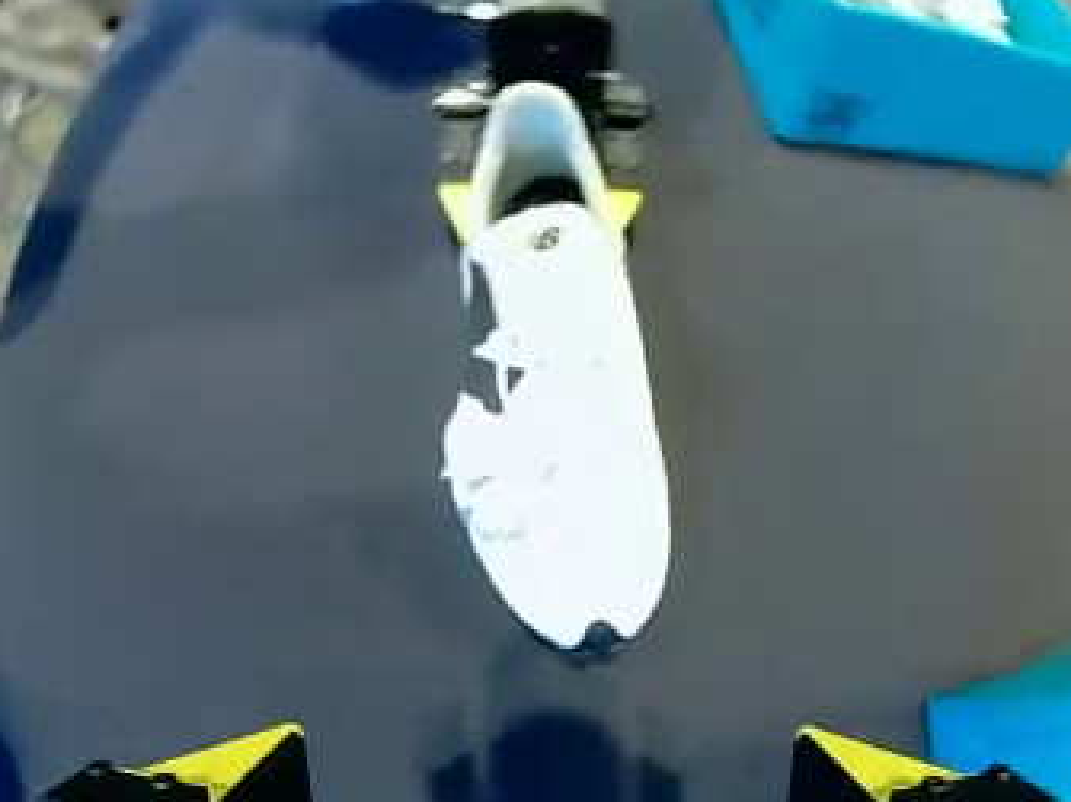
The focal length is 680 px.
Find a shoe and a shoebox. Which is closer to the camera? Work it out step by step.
Shoe: at (554, 461), depth ≈ 30.0 cm
Shoebox: at (845, 75), depth ≈ 37.1 cm
Depths: 30.0 < 37.1
Answer: shoe
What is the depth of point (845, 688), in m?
0.34
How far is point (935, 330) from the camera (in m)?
0.40
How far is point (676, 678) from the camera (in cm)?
34.2
